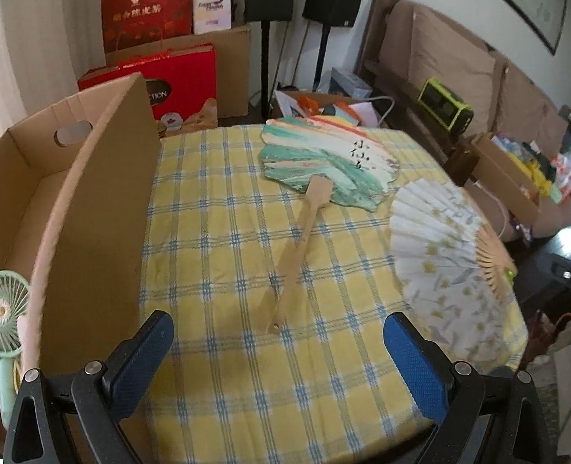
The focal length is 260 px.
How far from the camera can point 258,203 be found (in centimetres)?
25.9

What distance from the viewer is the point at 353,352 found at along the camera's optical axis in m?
0.181

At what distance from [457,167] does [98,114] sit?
68.3cm

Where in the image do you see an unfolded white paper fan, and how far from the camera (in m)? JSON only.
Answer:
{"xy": [442, 271], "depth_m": 0.231}

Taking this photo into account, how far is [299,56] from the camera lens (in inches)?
34.25

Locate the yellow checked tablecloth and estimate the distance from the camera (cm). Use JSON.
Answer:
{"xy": [239, 230], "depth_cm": 23.6}

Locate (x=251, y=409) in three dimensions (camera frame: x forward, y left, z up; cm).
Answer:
(14.6, 2.3, -12.4)

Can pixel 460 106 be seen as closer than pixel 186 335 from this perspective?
No

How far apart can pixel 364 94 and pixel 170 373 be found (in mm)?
972

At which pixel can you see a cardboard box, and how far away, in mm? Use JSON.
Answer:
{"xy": [73, 205], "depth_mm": 102}

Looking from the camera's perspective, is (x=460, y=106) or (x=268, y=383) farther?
(x=460, y=106)

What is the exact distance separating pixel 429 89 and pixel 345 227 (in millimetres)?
556

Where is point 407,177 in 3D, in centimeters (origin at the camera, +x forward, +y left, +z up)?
(32.2, -17.0, 7.6)

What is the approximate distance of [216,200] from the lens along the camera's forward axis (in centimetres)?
25.5

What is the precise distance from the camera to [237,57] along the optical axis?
0.529 metres

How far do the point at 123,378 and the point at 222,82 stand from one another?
682 millimetres

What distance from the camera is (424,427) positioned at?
0.140m

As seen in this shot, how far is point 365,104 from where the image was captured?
2.468 feet

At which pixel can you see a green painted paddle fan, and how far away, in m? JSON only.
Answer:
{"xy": [327, 168], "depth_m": 0.301}

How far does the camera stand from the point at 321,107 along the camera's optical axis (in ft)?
2.285

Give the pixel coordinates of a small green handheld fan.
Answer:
[0, 311]

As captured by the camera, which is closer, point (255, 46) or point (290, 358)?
point (290, 358)
